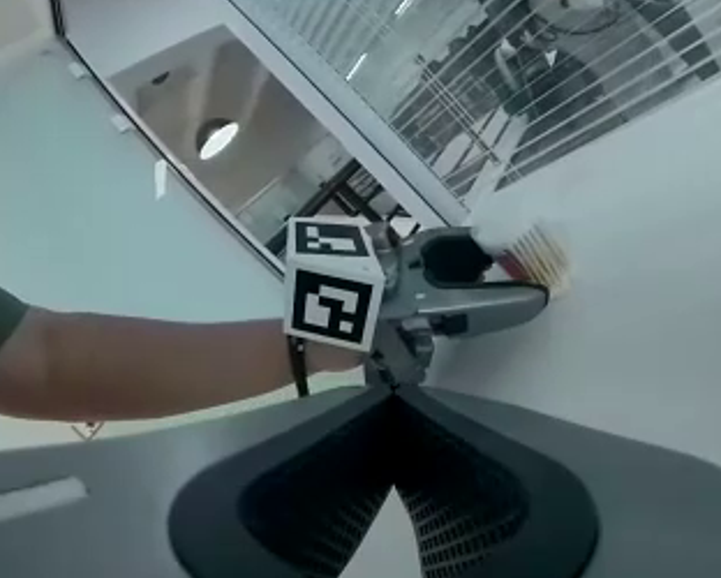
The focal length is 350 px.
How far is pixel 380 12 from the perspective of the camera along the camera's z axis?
0.404m

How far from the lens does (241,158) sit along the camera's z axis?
3.711 m

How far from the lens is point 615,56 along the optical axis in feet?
0.917

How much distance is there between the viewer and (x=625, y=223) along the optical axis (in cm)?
24.6

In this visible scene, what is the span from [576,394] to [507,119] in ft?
1.298

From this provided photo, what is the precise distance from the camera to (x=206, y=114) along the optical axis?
342.8 cm

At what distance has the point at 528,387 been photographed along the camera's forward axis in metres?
0.231

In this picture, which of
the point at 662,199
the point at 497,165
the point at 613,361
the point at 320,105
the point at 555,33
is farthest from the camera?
the point at 320,105

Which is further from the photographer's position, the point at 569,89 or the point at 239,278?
the point at 239,278

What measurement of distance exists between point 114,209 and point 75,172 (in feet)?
0.719

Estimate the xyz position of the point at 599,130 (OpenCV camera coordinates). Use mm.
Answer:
(311, -196, 359)

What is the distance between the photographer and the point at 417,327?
0.251m

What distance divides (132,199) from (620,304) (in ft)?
4.893

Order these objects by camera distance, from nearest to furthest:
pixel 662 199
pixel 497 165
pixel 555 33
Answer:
1. pixel 662 199
2. pixel 555 33
3. pixel 497 165

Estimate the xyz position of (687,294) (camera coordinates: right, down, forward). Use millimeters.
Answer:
(200, 13, 166)

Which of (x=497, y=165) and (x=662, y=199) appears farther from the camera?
(x=497, y=165)

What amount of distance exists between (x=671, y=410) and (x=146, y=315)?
1395 millimetres

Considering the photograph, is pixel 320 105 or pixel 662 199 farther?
pixel 320 105

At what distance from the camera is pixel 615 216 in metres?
0.260

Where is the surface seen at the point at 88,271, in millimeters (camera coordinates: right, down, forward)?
(-963, -24, 1103)

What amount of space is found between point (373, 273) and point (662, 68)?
40.3 cm

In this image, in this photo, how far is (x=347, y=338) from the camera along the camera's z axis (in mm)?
245

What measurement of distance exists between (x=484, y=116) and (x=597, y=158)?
181mm
